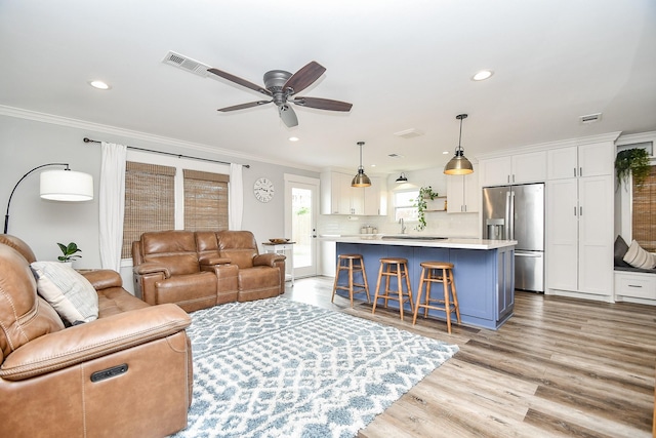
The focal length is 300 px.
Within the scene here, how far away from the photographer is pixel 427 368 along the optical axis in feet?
7.68

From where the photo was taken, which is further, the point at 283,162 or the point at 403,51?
the point at 283,162

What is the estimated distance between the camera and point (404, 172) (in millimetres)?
7281

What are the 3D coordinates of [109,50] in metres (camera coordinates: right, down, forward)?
(-1.59, -1.23, 2.19)

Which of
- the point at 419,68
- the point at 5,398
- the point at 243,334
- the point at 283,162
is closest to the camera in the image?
the point at 5,398

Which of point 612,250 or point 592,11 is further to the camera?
point 612,250

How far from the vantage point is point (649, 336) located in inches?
118

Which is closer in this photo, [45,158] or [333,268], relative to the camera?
[45,158]

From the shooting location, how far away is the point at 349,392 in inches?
79.0

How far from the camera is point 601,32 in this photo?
1970 millimetres

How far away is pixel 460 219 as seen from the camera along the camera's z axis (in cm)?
634

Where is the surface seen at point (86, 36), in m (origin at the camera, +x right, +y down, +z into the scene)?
(-1.62, -1.23, 2.03)

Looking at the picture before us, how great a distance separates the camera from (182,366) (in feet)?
5.12

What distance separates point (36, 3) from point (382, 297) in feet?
12.8

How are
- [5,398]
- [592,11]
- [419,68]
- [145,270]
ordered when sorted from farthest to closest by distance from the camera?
[145,270], [419,68], [592,11], [5,398]

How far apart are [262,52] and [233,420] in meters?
2.42

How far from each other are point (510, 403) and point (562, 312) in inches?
104

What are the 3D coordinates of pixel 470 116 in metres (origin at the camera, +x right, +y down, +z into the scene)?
(1.67, -1.19, 3.51)

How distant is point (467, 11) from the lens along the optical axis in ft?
5.85

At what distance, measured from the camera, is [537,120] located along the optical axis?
3.69 metres

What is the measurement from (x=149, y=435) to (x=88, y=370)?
0.46 metres

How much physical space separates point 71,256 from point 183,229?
54.6 inches

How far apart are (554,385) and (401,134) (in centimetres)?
318
